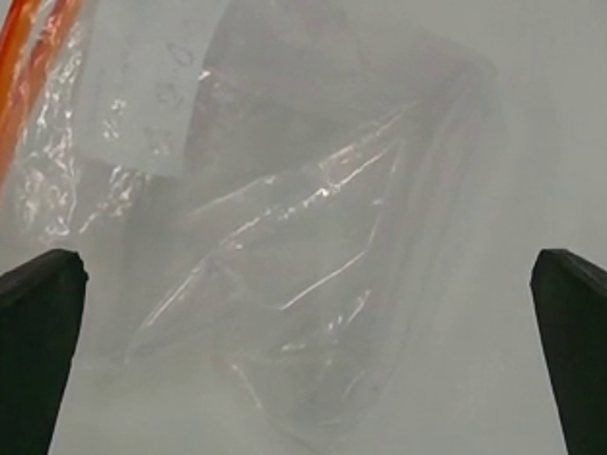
[request] In this picture, how far from the camera is the spot at <390, 129>? [cm] Digits only.
[reply] 48.0
[request] What distance separates the spot at <337, 0> from the spot at <10, 399>? [cm] Digits only.
[reply] 45.7
[request] Estimate the distance between the camera and the spot at <67, 440>. [cm] Digits only.
[reply] 40.6
[request] What's the camera's distance to the spot at <273, 358>? [cm] Digits only.
[reply] 41.9
[request] how far is it the spot at <390, 129> to the spot at <24, 43>
[cm] Digits only.
[reply] 23.8
[request] Camera-to-spot at <201, 216> range? [cm] Digits only.
[reply] 45.8
